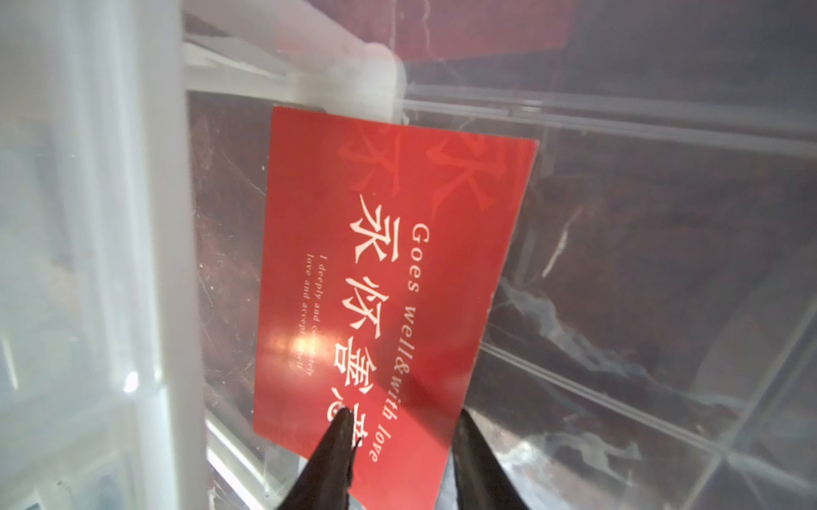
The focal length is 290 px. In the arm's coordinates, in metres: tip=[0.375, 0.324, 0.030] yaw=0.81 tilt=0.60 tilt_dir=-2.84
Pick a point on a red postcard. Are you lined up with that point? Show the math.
Red postcard: pixel (389, 282)
Going straight down, the gripper lands at: (402, 418)
Gap right in the picture ≈ -0.005 m
Gap up in the picture ≈ 0.043 m
Picture right, in the arm's axes = (cos(yaw), sin(yaw)) = (cos(0.81), sin(0.81)) = (0.689, 0.724)
Picture up, in the arm's axes = (-sin(yaw), cos(yaw)) = (-0.724, 0.689)
Move = gap right × picture right + gap up × picture up = -0.005 × (0.689, 0.724) + 0.043 × (-0.724, 0.689) = (-0.035, 0.026) m
Goal = tip + move = (0.375, 0.324) + (-0.035, 0.026) = (0.340, 0.350) m
Distance to move = √((-0.035)² + 0.026²) = 0.044 m
Lined up (within 0.02 m)? 0.044 ≥ 0.02, so no
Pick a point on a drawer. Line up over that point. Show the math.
Drawer: pixel (619, 121)
Going straight down, the gripper lands at: (402, 418)
Gap right in the picture ≈ 0.050 m
Gap up in the picture ≈ 0.086 m
Picture right, in the arm's axes = (cos(yaw), sin(yaw)) = (cos(0.81), sin(0.81)) = (0.689, 0.724)
Picture up, in the arm's axes = (-sin(yaw), cos(yaw)) = (-0.724, 0.689)
Move = gap right × picture right + gap up × picture up = 0.050 × (0.689, 0.724) + 0.086 × (-0.724, 0.689) = (-0.028, 0.095) m
Goal = tip + move = (0.375, 0.324) + (-0.028, 0.095) = (0.347, 0.419) m
Distance to move = √((-0.028)² + 0.095²) = 0.099 m
Already lined up (within 0.02 m)? 0.099 ≥ 0.02, so no
